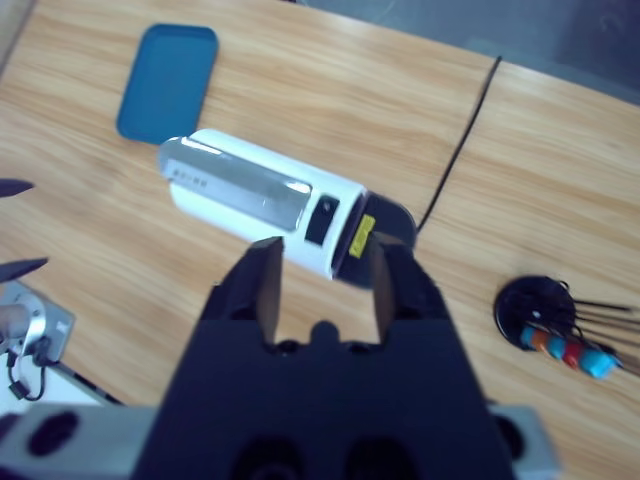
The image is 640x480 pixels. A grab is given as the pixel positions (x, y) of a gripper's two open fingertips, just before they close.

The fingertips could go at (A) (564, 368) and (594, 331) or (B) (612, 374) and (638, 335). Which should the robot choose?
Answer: A

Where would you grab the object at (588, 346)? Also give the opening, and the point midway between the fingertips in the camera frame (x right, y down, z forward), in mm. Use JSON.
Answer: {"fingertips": [[585, 380], [596, 331]], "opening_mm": 53, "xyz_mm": [276, 108, 306]}

